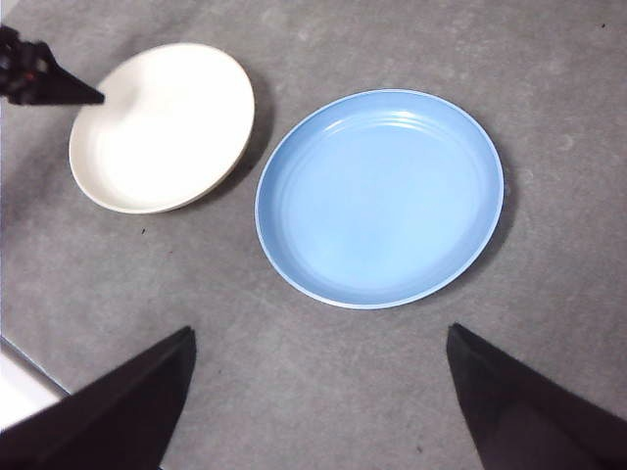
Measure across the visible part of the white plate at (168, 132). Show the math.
Real size ≈ 19.9 cm
Edges: (93, 199), (233, 58)
Apparent size = √((233 − 93)² + (199 − 58)²) = 199 px
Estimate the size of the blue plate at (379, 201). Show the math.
Real size ≈ 19.7 cm
Edges: (256, 199), (502, 199)
Apparent size = 502 − 256 = 246 px
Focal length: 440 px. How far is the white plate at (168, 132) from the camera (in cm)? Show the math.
Distance = focal length × real size / apparent size = 440 × 19.9 / 199 = 44.0 cm
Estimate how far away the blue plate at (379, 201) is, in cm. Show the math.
Distance = focal length × real size / apparent size = 440 × 19.7 / 246 = 35.2 cm
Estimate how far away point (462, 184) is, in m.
0.355
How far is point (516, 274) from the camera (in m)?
0.324
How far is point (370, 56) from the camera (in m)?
0.450
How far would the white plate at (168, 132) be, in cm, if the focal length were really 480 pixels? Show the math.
Distance = focal length × real size / apparent size = 480 × 19.9 / 199 = 48.0 cm
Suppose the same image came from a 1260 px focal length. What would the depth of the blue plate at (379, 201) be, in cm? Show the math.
Distance = focal length × real size / apparent size = 1260 × 19.7 / 246 = 100.9 cm
